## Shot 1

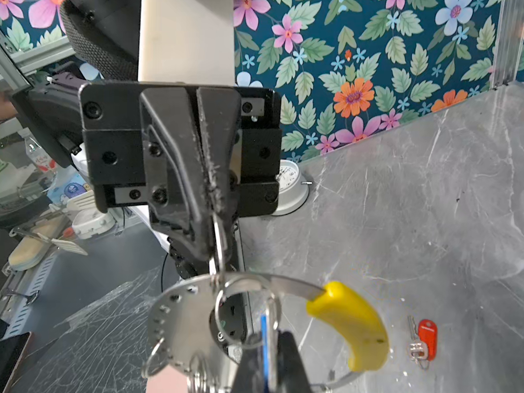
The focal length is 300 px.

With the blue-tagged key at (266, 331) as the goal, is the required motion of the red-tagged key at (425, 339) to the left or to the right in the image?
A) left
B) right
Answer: A) left
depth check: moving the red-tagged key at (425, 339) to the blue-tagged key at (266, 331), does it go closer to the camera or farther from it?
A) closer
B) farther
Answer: A) closer
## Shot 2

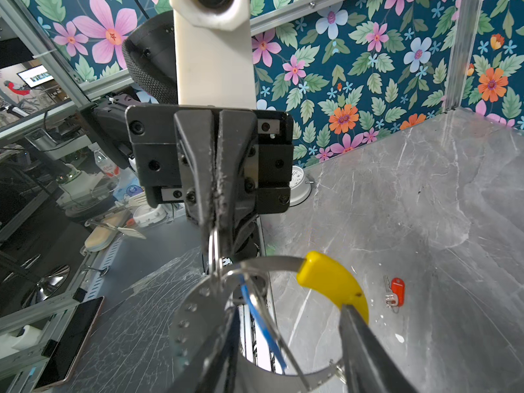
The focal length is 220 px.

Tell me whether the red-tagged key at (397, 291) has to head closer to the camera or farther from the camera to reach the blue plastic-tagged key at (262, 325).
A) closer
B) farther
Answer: A) closer
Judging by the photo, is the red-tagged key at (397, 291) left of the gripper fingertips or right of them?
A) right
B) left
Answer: A) right
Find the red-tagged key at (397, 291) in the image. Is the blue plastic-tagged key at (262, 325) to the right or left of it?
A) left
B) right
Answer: A) left
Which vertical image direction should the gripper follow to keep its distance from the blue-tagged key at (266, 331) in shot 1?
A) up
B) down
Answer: B) down
